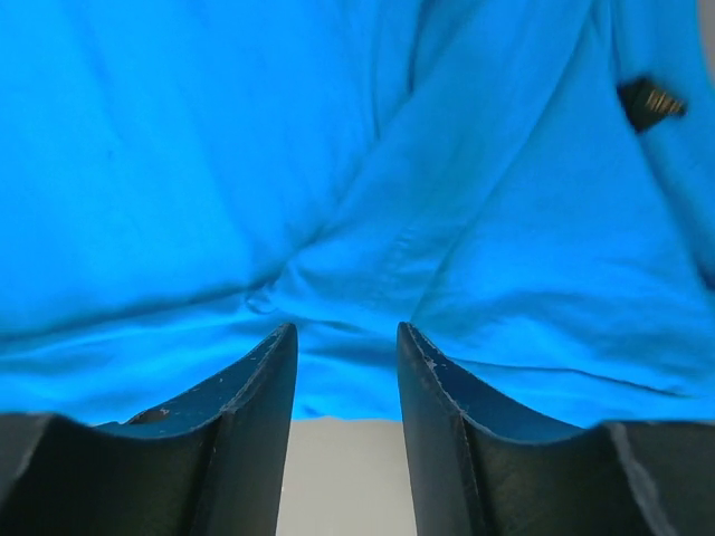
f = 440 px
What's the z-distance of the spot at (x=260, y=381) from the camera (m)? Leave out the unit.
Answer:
0.092
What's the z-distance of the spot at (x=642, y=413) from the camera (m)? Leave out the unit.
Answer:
0.182
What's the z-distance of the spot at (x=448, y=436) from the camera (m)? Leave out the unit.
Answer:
0.073
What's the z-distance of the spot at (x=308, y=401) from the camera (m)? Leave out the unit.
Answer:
0.250
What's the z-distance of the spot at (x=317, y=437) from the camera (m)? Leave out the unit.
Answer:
0.274
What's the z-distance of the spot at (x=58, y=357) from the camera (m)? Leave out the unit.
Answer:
0.339
